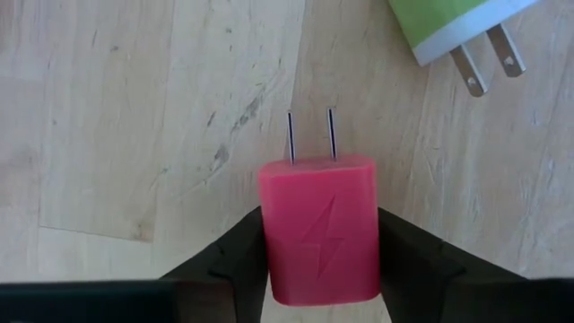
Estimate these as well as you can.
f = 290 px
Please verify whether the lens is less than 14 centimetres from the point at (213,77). Yes
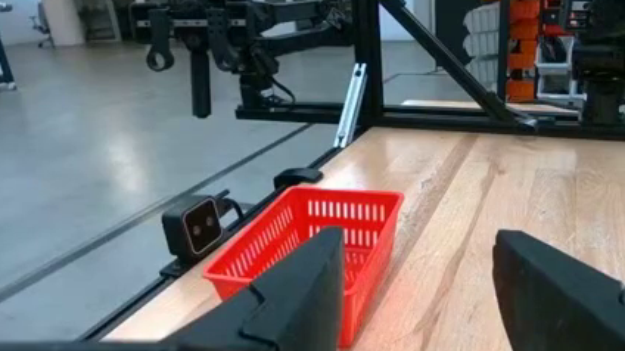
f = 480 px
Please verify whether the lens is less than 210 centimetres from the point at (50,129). No
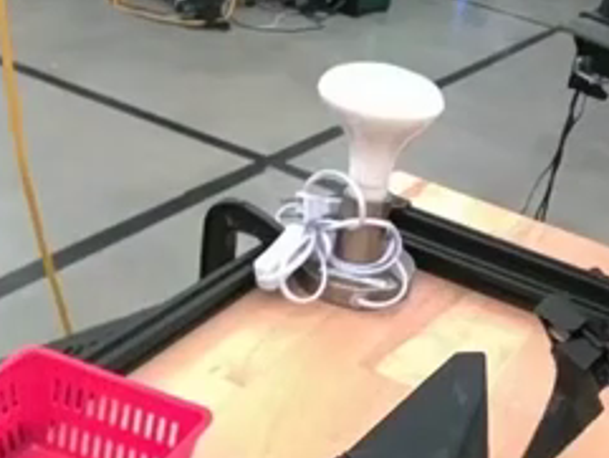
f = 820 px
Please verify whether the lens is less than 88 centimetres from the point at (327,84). Yes
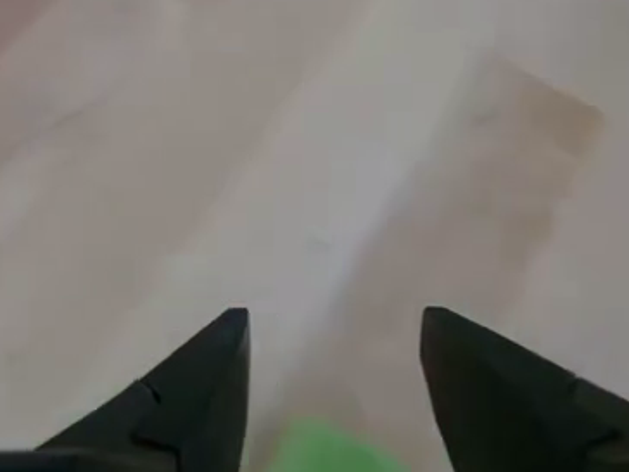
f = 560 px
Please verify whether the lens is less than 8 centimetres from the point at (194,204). No
